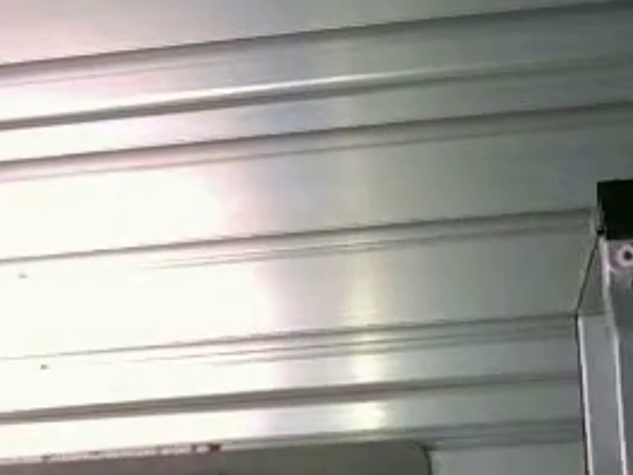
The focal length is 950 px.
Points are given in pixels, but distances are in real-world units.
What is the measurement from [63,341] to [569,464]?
206 mm

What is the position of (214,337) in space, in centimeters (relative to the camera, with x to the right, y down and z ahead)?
(-3.9, 4.0, 38.2)

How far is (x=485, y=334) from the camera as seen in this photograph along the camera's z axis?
356 mm

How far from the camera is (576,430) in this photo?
0.340 metres

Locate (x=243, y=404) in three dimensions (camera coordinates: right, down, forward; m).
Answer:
(-0.028, 0.065, 0.374)

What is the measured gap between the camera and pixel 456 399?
1.161ft

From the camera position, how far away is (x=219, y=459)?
1.208ft

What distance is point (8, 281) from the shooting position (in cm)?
40.7

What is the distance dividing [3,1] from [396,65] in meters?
0.166

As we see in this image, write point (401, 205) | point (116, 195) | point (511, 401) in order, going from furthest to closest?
point (116, 195)
point (401, 205)
point (511, 401)

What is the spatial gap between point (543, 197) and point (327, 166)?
0.085 m

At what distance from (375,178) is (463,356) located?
78mm

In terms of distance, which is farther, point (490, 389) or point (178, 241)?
point (178, 241)

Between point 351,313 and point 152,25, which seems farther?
point 152,25

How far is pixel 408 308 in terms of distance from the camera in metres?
0.365

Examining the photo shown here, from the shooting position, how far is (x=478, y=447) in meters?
0.348

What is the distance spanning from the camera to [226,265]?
38.6 centimetres

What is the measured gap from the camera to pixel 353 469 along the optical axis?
0.354m

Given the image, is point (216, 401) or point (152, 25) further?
point (152, 25)

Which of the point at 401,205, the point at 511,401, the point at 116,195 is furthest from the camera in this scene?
the point at 116,195

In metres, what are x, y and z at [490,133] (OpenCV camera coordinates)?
(0.067, -0.040, 0.370)

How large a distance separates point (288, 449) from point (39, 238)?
0.134m

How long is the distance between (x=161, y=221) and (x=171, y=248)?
11 mm
